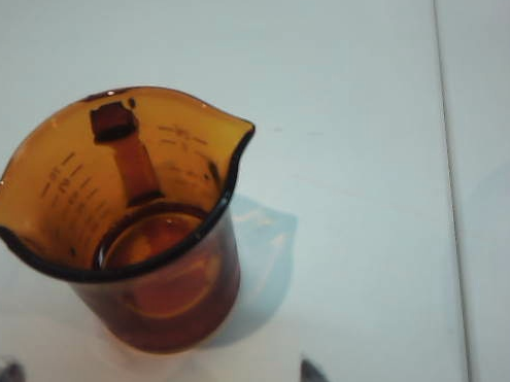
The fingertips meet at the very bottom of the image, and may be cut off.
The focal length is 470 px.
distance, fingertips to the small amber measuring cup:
7.0 cm
